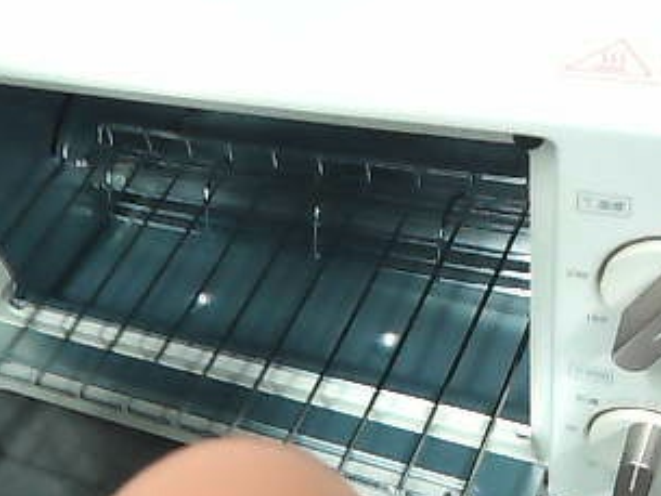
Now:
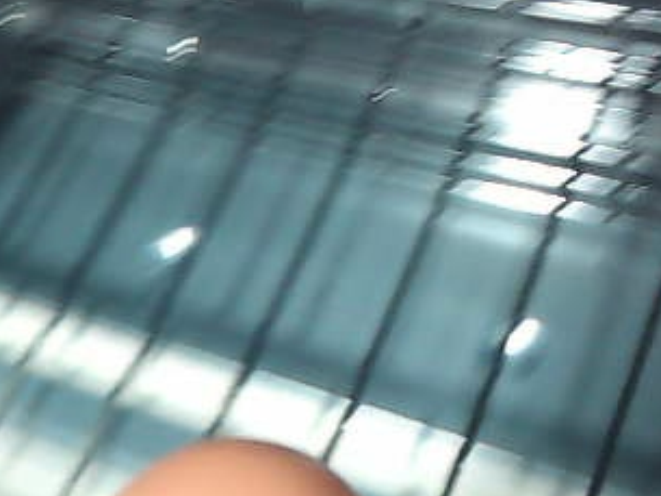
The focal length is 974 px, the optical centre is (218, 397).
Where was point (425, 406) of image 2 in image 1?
[346, 353]
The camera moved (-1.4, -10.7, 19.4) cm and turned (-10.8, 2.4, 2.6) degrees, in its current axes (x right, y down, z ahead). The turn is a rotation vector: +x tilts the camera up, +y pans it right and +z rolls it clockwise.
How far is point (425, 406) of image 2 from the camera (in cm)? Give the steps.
Same point in image 1: (346, 353)
Lens distortion: small
Corrected for the turn = (346, 353) rotated by (10.8, -2.4, -2.6) degrees = (301, 161)
Parallax in y = 161 − 406 = -245 px
Pixels from centre = 161 − 397 = -236 px
Depth = (focal length × move down − pixels from centre × move ahead) / parallax = (974 × (-10.7) − (-236) × 19.4) / (-245) = (-10421.8 − (-4578.4)) / (-245) = -5843.4 / (-245) = 23.9 cm
